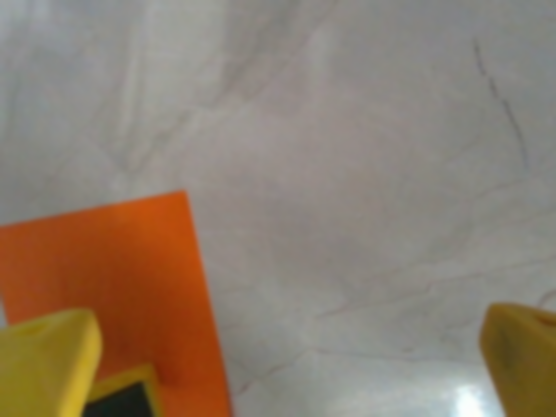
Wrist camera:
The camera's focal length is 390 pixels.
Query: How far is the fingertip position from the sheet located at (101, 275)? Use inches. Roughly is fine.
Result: Right now, the sheet located at (101, 275) is 7 inches from the gripper tips.
